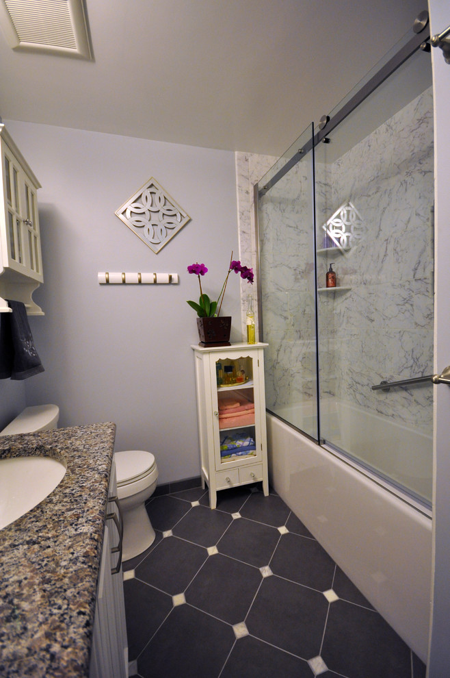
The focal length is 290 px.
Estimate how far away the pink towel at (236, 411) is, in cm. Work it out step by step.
Endpoints: (218, 412), (254, 407)
Actual span ≈ 24.1 cm
Apparent span = √((254 - 218)² + (412 - 407)²) = 36 px
Depth = focal length × actual span / apparent span = 290 × 24.1 / 36 = 194.1 cm
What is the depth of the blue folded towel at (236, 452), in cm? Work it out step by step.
Endpoints: (220, 454), (255, 450)
Actual span ≈ 23.8 cm
Apparent span = √((255 - 220)² + (454 - 450)²) = 35 px
Depth = focal length × actual span / apparent span = 290 × 23.8 / 35 = 197.2 cm
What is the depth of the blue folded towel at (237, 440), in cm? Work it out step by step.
Endpoints: (220, 442), (254, 440)
Actual span ≈ 23.3 cm
Apparent span = √((254 - 220)² + (442 - 440)²) = 34 px
Depth = focal length × actual span / apparent span = 290 × 23.3 / 34 = 198.7 cm
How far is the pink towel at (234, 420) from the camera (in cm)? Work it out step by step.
Endpoints: (219, 422), (254, 417)
Actual span ≈ 24.0 cm
Apparent span = √((254 - 219)² + (422 - 417)²) = 35 px
Depth = focal length × actual span / apparent span = 290 × 24.0 / 35 = 198.9 cm
